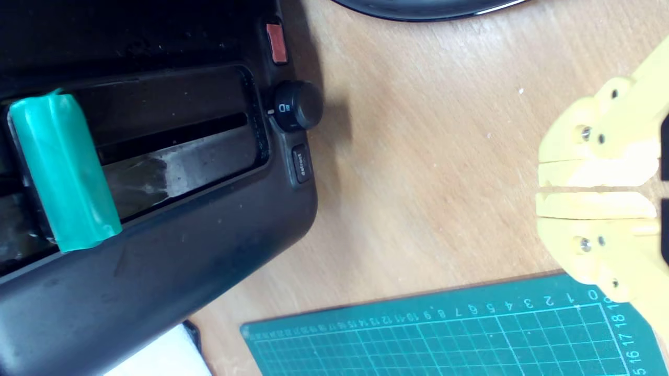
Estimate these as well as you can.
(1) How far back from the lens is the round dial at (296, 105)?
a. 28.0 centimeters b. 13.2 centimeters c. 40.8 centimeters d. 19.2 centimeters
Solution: a
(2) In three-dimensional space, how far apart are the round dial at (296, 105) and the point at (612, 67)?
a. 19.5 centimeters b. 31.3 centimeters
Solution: a
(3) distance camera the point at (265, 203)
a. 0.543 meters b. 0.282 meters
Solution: b
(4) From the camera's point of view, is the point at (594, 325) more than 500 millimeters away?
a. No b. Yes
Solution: a
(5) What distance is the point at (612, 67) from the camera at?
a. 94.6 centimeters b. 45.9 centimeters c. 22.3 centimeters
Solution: c
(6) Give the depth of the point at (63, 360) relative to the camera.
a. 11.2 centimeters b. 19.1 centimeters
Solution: b
